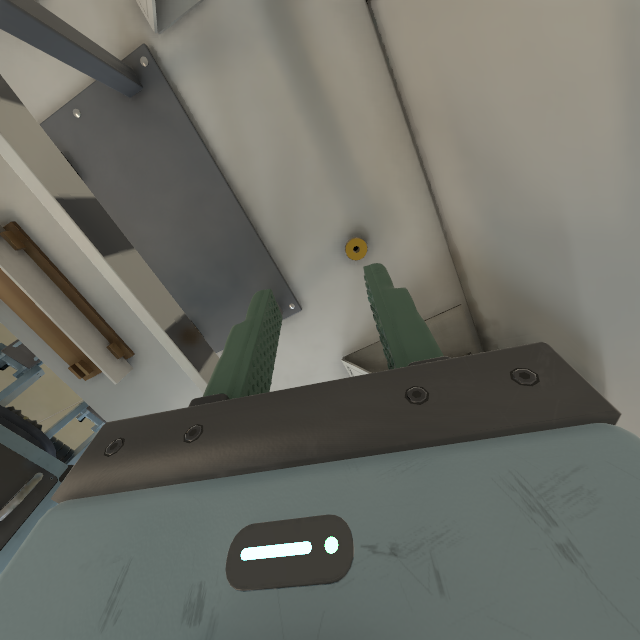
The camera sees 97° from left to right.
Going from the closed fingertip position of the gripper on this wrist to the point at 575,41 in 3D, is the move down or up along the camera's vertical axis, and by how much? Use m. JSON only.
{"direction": "up", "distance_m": 0.110}

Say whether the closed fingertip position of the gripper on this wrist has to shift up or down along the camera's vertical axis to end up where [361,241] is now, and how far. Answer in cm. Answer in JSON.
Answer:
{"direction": "up", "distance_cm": 8.5}

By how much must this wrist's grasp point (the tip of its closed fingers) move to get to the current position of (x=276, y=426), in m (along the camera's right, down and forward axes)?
(-0.010, 0.037, -0.091)

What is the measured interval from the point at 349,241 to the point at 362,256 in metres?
0.026

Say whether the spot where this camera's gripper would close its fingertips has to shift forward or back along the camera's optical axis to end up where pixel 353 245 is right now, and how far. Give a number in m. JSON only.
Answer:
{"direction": "forward", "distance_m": 0.208}

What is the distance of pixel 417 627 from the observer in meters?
0.032

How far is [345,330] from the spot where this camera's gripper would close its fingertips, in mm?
276

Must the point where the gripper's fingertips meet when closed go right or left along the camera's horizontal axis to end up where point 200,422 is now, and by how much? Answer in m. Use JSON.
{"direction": "left", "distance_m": 0.029}

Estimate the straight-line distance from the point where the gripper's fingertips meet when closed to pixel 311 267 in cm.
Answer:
24.1

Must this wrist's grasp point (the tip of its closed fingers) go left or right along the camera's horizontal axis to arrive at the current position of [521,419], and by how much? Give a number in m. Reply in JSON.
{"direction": "right", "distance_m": 0.034}

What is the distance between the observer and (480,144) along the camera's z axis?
0.224 meters

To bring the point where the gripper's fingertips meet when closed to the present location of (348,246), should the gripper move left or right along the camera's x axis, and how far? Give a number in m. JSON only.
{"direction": "right", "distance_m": 0.036}

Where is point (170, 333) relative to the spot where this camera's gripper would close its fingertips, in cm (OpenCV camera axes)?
(-9.4, 2.3, 2.5)

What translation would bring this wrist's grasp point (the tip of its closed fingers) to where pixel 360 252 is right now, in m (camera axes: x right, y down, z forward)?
(0.052, -0.072, 0.211)

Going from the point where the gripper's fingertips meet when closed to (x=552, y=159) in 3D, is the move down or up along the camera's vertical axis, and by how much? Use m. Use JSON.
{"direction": "up", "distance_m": 0.080}

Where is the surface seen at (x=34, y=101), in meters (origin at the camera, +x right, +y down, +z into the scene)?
(-0.314, -0.240, 0.311)

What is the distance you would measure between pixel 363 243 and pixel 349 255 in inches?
0.90

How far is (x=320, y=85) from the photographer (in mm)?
307

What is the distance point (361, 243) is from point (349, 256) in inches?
0.86

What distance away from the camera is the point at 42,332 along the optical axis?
0.415 m
